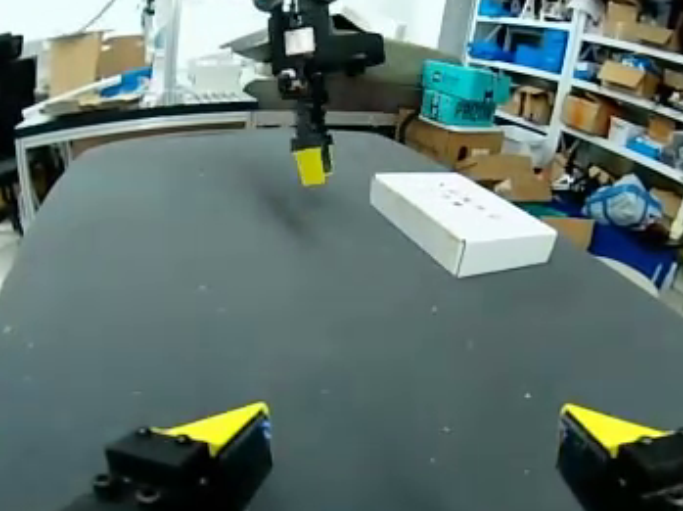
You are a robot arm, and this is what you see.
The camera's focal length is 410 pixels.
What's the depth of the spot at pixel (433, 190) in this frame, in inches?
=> Estimated at 19.5 in.
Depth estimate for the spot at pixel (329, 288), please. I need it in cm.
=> That's 37.2 cm.
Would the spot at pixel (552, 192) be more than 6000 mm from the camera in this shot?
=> No
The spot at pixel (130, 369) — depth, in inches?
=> It's about 10.1 in away.
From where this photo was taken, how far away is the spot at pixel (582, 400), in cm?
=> The camera is 25.6 cm from the spot at pixel (582, 400).
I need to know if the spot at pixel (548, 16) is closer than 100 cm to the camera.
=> No
